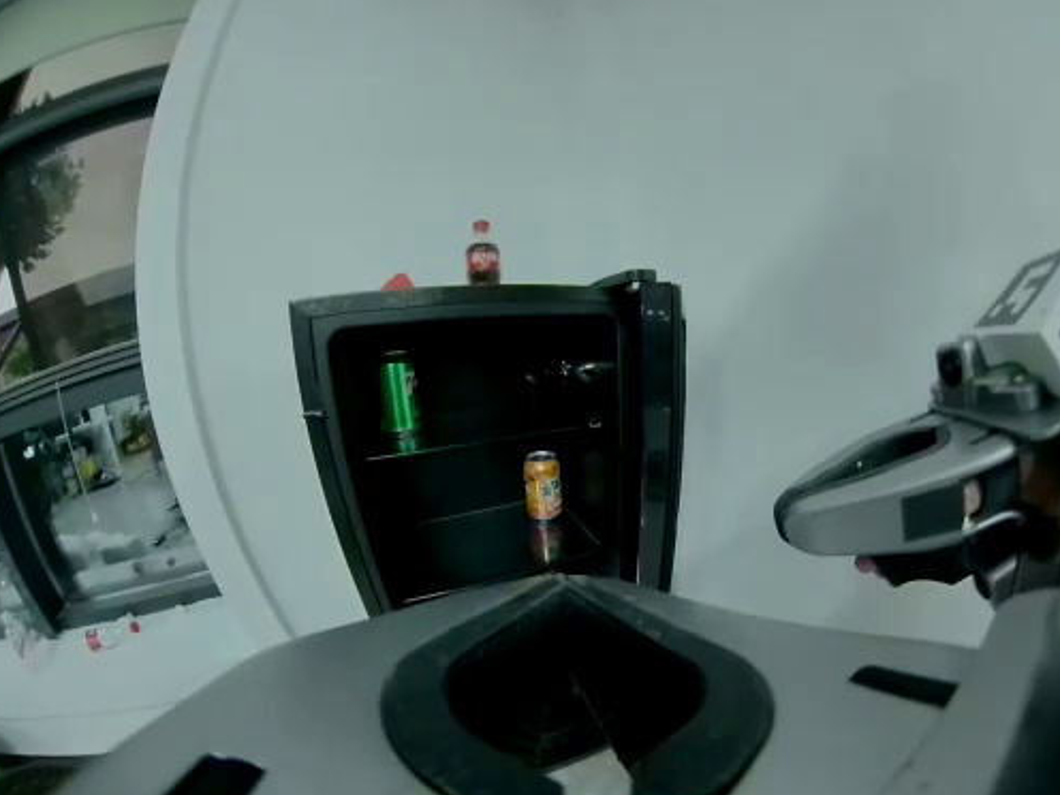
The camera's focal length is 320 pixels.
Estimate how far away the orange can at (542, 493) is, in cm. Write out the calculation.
Actual size ~ 11.9 cm
Edges: (542, 451), (542, 520)
Size in pixels = 520 - 451 = 69 px
Distance from the camera = focal length * actual size / size in pixels = 320 * 11.9 / 69 = 55.2 cm
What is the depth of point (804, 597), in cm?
52.3
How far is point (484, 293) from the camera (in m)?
0.30
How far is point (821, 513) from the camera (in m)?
0.11
